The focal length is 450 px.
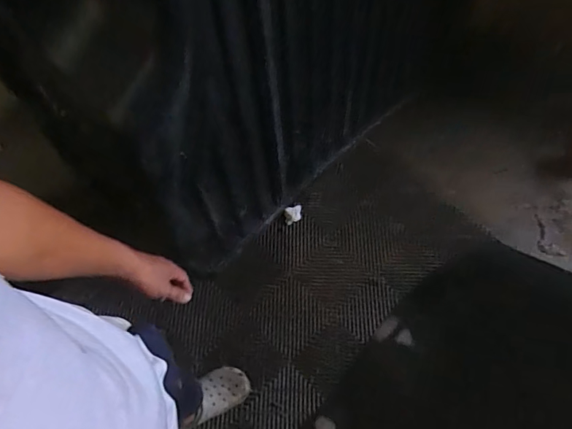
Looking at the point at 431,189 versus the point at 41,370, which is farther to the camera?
the point at 431,189

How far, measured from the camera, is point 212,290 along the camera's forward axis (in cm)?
146.0

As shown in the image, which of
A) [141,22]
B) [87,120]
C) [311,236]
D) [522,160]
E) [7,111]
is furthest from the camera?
[522,160]

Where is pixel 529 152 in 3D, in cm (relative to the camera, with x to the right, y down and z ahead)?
(94.1, -24.1, 171.7)

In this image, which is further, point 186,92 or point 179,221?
point 179,221

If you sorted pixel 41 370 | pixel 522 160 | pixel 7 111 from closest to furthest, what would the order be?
pixel 41 370, pixel 7 111, pixel 522 160

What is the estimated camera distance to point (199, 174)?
115.9cm

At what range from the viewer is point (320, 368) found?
1.366 metres

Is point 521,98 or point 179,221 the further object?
point 521,98

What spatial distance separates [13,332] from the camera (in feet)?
0.902

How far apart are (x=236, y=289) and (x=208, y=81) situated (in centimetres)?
72.0

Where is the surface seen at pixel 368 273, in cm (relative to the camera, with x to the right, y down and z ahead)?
(26.6, 19.1, 144.9)

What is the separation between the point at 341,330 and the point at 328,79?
768 mm

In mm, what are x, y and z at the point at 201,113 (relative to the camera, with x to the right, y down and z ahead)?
(-196, -235, 1044)

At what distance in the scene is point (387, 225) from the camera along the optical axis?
1561mm

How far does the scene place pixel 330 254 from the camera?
1.517 metres

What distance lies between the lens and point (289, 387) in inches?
52.88

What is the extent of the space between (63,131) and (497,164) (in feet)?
5.001

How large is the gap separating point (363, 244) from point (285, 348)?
43.5 centimetres

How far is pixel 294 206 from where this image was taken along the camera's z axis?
159.3 centimetres

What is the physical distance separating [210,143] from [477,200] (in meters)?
1.096

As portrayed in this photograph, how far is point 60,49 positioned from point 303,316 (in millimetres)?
989

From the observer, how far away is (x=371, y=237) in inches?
60.73
